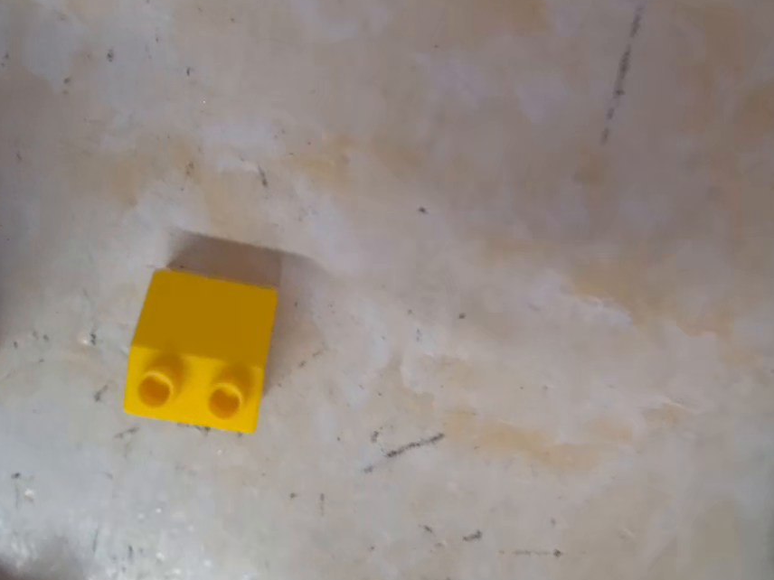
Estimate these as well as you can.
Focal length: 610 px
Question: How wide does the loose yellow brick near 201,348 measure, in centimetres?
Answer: Probably around 3.2 cm.

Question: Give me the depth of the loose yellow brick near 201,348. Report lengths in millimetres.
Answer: Estimated at 146 mm.

